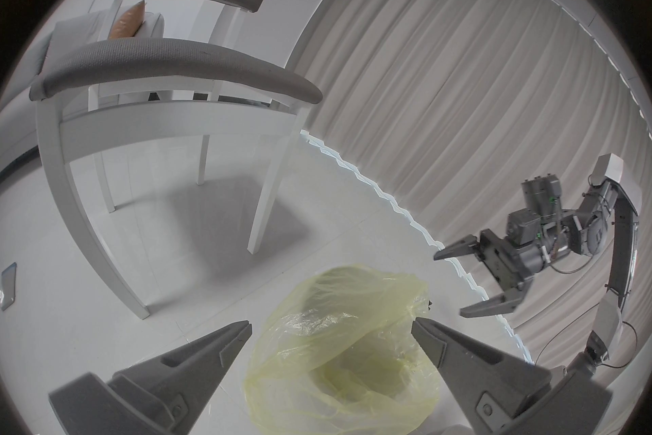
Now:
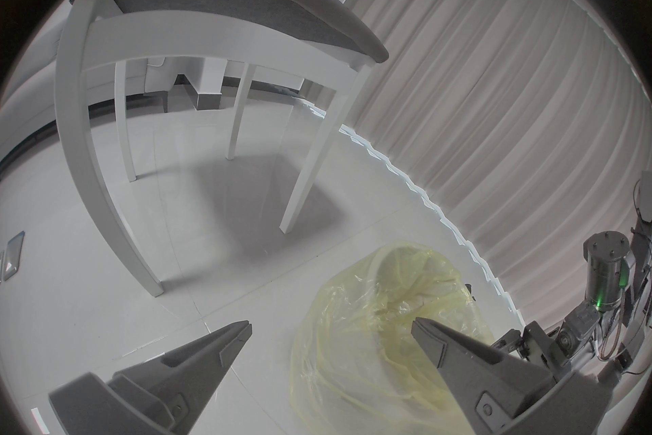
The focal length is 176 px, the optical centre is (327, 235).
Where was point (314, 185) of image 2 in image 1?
[278, 206]
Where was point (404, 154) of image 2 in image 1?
[372, 163]
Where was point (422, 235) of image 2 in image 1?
[389, 241]
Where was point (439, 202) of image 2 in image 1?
[408, 207]
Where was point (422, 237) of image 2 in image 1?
[389, 243]
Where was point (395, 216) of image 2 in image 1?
[361, 226]
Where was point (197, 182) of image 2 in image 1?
[171, 209]
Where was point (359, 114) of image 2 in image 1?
[328, 125]
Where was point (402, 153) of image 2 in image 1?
[370, 162]
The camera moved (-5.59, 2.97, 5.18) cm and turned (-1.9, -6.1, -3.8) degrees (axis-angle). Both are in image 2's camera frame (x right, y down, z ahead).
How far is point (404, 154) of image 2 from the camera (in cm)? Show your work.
Match in image 1: (372, 163)
Lens distortion: too large to triangulate
Depth by eye ≈ 125.5 cm
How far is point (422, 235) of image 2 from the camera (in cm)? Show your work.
Match in image 1: (389, 241)
Lens distortion: too large to triangulate
Depth by eye ≈ 84.6 cm
